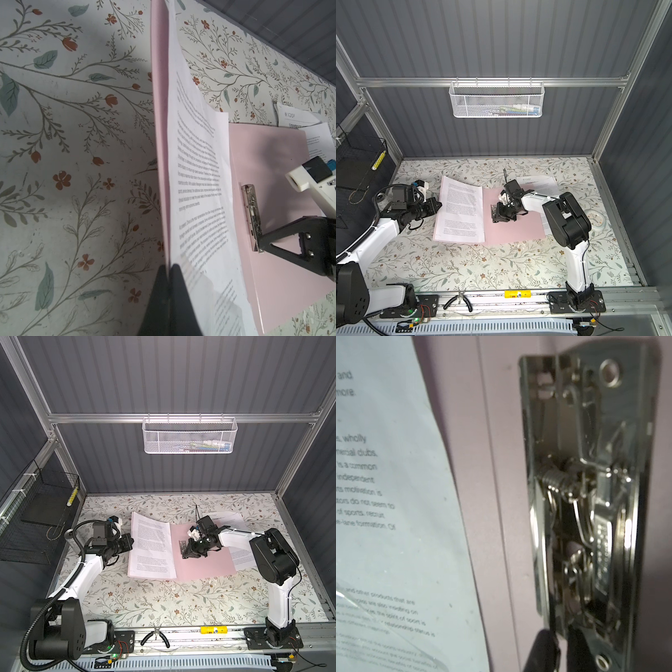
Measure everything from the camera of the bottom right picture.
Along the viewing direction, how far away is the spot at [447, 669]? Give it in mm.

179

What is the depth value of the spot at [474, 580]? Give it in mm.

131

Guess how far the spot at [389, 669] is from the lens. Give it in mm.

212

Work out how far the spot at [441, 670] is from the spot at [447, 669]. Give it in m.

0.006

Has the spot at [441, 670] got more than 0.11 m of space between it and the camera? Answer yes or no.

yes

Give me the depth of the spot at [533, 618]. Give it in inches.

4.4

